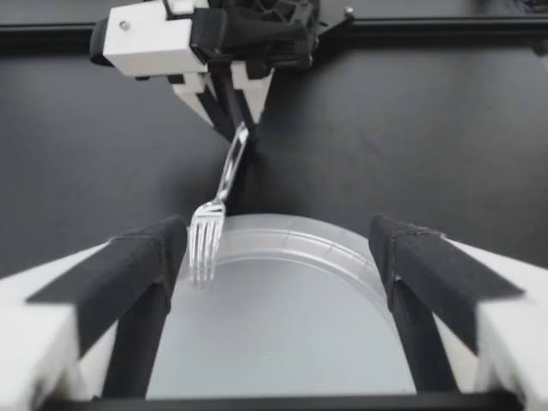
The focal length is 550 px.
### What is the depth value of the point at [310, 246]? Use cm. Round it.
I'd estimate 40 centimetres.

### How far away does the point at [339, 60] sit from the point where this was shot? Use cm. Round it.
Somewhere near 58 centimetres.

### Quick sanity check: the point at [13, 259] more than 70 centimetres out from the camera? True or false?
false

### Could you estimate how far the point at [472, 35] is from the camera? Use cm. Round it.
Roughly 62 centimetres from the viewpoint.

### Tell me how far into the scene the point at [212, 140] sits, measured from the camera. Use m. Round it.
It's about 0.50 metres away.

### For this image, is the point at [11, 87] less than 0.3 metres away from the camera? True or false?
false

